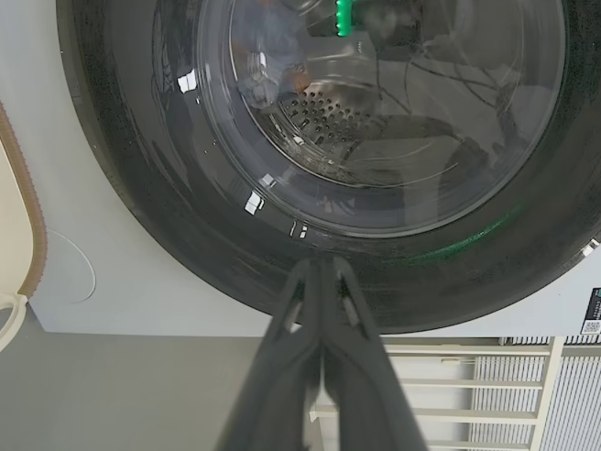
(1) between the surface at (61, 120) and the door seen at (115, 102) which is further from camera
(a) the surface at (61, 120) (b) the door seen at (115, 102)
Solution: a
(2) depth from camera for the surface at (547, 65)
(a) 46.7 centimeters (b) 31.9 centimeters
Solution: b
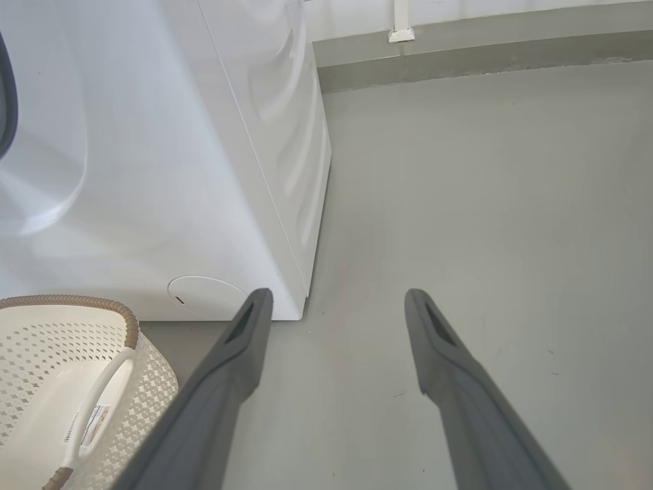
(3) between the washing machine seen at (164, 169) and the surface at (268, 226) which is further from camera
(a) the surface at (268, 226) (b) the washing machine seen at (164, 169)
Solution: a
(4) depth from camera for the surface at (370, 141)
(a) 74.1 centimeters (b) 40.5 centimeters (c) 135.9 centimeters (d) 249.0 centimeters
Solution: a
